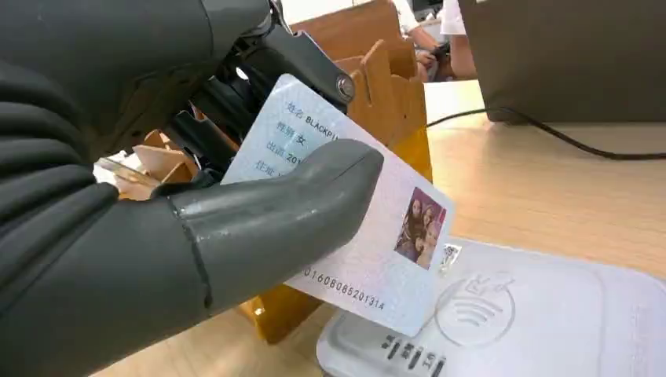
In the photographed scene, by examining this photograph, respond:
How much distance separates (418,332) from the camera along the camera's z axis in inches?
5.57

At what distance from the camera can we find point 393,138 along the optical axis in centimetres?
22.8

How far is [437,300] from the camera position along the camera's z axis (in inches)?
5.91

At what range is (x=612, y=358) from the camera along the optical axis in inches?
4.33

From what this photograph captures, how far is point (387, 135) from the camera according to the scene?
22.2 cm

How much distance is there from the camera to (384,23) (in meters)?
0.240

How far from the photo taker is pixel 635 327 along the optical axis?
116mm

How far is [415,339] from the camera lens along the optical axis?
13.7 centimetres
